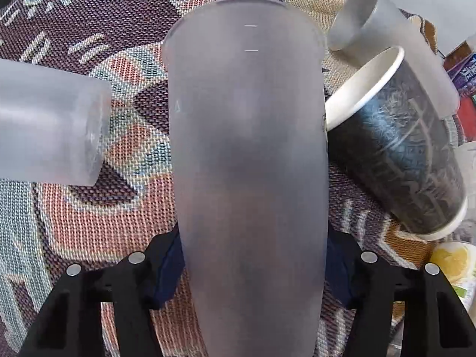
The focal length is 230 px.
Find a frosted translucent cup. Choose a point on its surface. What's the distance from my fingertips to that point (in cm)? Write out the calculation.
Where the fingertips would meet: at (251, 215), depth ≈ 13.1 cm
Frosted translucent cup: at (242, 61), depth ≈ 7.9 cm
Ahead = object depth - fingertip depth = 7.9 - 13.1 = -5.2 cm
Right of the fingertips ≈ -0.3 cm
Down from the fingertips ≈ -6.9 cm
Straight-line distance = sqrt(ahead^2 + right^2 + down^2) = sqrt((-5.2)^2 + (-0.3)^2 + (-6.9)^2) = 8.6 cm
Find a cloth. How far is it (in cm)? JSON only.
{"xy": [99, 18], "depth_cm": 13.9}
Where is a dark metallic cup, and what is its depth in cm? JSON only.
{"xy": [387, 137], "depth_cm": 10.8}
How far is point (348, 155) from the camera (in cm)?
13.0
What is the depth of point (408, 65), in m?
0.11
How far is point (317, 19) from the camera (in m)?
0.22
